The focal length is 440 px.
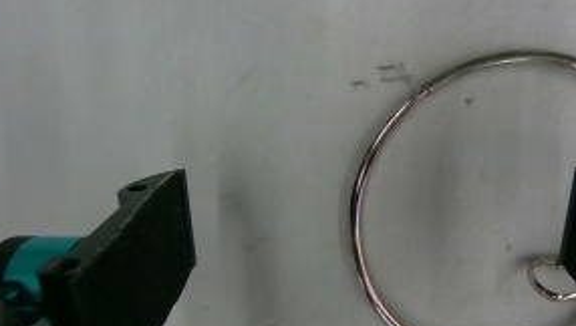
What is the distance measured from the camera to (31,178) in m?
0.124

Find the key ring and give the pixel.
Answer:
[468,212]

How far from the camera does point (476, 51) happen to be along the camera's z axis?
0.112 metres

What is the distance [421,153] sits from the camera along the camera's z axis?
0.377 ft

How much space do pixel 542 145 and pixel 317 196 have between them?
63 mm

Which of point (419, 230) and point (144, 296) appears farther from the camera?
point (419, 230)

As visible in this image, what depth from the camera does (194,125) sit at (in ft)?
0.393

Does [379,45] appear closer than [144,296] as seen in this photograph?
No

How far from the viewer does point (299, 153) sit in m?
0.118

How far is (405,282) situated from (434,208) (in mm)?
22

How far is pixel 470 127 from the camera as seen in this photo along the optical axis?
0.113 metres

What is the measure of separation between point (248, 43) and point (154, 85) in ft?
0.090

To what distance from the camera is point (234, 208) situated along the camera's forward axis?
0.121 m

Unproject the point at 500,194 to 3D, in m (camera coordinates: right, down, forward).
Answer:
(0.058, 0.008, 0.114)

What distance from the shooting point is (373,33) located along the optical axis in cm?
11.4

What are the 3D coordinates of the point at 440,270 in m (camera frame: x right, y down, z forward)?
(0.042, 0.030, 0.117)
